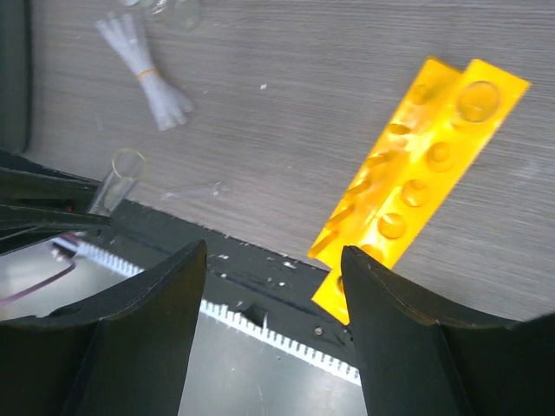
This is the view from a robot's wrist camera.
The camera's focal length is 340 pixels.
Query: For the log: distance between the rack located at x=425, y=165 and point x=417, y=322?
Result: 0.210 meters.
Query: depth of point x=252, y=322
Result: 0.429 meters.
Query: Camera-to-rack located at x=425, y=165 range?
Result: 0.251 meters.
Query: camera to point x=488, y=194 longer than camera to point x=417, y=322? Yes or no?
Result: Yes.
